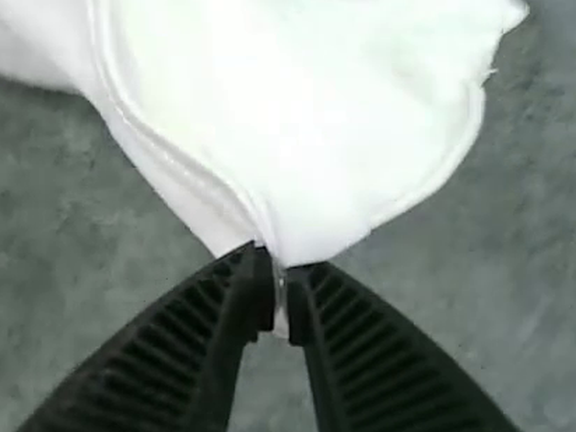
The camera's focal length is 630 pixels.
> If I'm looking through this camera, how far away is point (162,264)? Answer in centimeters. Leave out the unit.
21
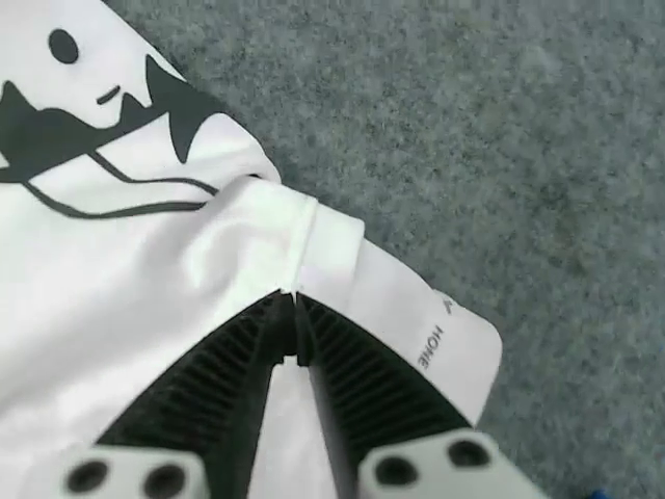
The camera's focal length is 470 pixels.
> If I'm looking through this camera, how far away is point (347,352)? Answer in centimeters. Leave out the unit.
11
